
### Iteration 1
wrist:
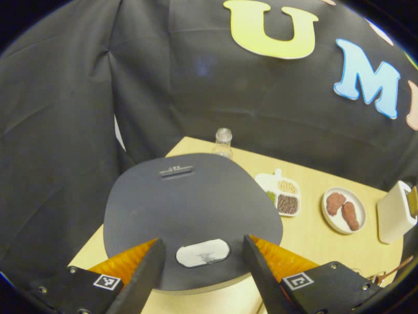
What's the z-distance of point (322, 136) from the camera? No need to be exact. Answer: Around 539 mm
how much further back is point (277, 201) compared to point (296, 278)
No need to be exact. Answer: Around 394 mm
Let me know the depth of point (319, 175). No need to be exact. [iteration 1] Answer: Around 566 mm
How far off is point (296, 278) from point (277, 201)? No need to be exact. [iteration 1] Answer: Around 431 mm

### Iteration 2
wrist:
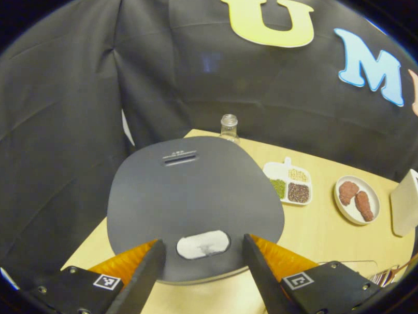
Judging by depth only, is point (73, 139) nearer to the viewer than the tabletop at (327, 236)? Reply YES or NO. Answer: NO
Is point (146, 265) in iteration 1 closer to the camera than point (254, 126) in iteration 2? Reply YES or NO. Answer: YES
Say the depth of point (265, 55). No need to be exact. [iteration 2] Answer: Around 440 mm
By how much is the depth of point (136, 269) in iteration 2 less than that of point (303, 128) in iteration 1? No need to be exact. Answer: 471 mm
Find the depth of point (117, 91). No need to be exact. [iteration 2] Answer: Around 634 mm
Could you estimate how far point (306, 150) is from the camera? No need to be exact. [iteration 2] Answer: Around 607 mm
